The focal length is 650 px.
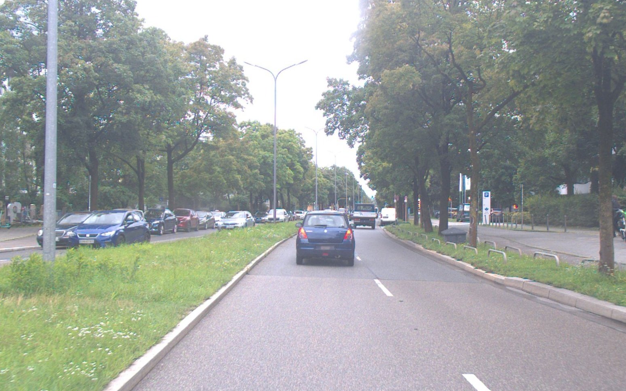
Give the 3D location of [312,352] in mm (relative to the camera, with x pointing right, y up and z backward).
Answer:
(-2, -1665, -7253)

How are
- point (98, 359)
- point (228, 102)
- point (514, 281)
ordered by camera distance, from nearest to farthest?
1. point (98, 359)
2. point (514, 281)
3. point (228, 102)

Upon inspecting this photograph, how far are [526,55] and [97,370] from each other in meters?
9.27

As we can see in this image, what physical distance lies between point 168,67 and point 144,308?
106ft

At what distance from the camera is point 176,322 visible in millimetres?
8309

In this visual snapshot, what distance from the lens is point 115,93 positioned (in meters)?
40.8

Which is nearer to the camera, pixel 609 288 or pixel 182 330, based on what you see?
pixel 182 330

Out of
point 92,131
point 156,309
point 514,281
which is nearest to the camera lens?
point 156,309

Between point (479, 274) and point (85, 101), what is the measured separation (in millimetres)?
27339

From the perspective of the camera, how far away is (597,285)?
11.8m

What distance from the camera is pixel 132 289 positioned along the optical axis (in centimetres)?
1027

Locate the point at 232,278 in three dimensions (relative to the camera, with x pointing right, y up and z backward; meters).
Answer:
(-1.65, -1.62, -13.42)

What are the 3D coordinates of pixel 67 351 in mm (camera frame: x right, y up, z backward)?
(-2121, -1292, -5704)

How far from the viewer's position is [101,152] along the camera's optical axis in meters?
40.6

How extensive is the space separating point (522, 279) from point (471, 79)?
598 inches

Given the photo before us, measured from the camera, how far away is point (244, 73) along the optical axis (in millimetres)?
56609

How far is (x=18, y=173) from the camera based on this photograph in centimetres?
5744

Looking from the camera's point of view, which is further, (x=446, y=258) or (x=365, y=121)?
(x=365, y=121)

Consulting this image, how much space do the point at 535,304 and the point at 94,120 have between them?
109 ft

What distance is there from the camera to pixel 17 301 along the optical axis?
28.2ft

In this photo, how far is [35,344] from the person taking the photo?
629 cm

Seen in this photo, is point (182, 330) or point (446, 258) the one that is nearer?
point (182, 330)

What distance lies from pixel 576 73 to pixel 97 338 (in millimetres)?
10916
